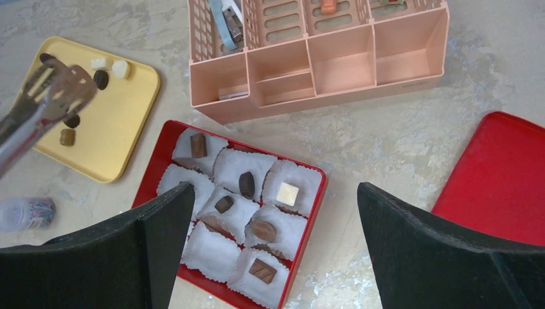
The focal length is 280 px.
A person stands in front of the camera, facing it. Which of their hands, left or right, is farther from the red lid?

right

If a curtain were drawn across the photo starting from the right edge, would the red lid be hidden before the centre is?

yes

